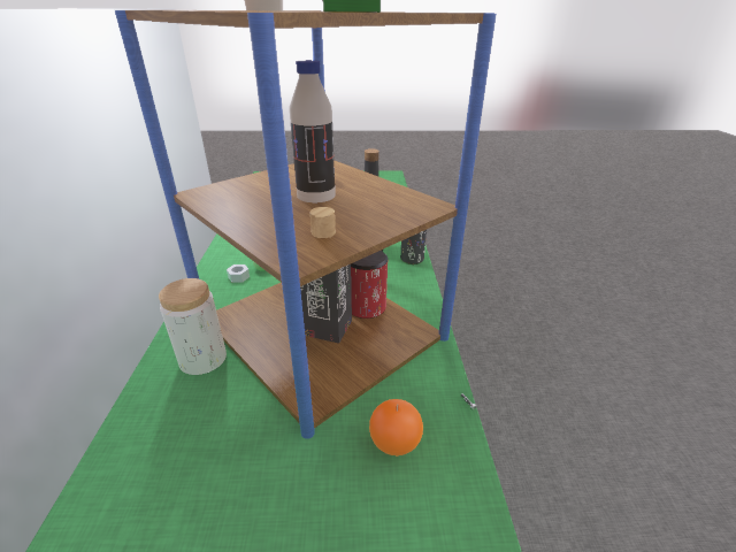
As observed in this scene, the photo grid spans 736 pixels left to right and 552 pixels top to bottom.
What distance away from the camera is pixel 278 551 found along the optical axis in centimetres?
43.1

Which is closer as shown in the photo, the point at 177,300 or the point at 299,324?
the point at 299,324

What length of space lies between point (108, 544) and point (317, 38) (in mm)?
731

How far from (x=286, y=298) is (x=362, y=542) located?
271 millimetres

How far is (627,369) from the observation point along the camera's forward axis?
1.685 m

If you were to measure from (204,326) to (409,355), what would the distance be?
0.315m

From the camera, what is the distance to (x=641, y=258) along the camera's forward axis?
8.027 ft

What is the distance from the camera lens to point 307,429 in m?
0.534

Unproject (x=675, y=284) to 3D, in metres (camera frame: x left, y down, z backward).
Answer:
(-1.643, 0.046, -2.212)

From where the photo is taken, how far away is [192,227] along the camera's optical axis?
1291 mm

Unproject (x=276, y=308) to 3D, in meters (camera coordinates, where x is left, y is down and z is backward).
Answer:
(0.168, 0.060, -0.763)

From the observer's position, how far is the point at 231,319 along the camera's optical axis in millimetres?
737

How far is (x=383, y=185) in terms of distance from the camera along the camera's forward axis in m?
0.653

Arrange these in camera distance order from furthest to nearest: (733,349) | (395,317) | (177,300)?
(733,349) > (395,317) > (177,300)

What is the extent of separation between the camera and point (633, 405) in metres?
1.533

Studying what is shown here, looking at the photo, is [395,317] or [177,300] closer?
[177,300]

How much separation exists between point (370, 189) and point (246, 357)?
329mm

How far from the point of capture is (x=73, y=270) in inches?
29.17

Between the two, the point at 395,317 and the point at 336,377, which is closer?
the point at 336,377

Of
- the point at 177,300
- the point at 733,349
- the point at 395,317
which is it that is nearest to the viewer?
the point at 177,300

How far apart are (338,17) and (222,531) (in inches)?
20.34

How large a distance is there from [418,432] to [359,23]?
1.434ft

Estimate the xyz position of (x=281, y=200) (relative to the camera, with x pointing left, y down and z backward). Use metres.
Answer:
(0.076, -0.066, -0.364)
